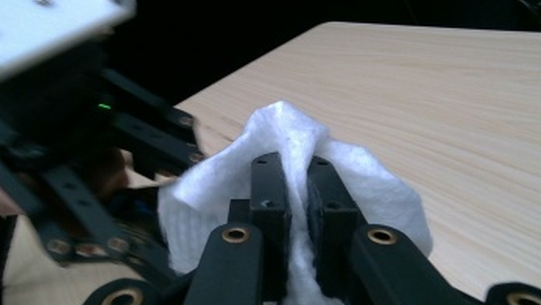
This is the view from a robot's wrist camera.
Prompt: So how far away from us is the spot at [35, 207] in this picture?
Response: Its depth is about 0.13 m.

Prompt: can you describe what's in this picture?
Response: a black gripper is pinching a crumpled white cloth or wipe over a light wooden surface, with another dark mechanical device blurry on the left.

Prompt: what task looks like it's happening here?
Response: it looks like the gripper is picking up or holding a soft white wipe, maybe to move it or clean with it.

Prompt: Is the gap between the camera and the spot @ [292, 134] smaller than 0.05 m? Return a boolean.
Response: False

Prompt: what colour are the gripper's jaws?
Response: the gripper's jaws are black.

